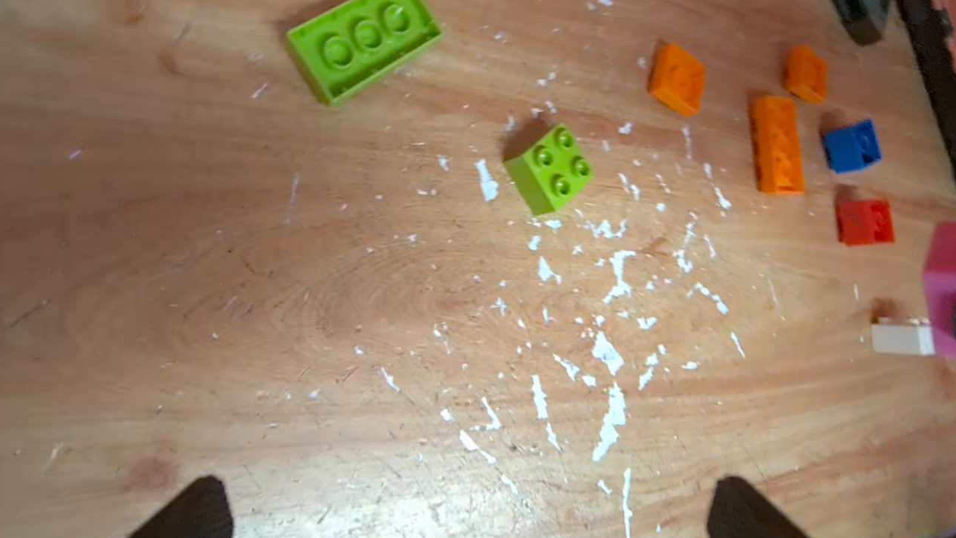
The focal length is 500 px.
In the pointing direction, the distance still to close between the jaws and the lime green brick at pixel <371, 34> is 174 mm.
From where the picture was taken, the blue brick at pixel <854, 149> is about 372 mm away.
The sideways and vertical offset from the gripper's axis to the lime green brick at pixel <371, 34> is 42 mm to the left and 55 mm up.
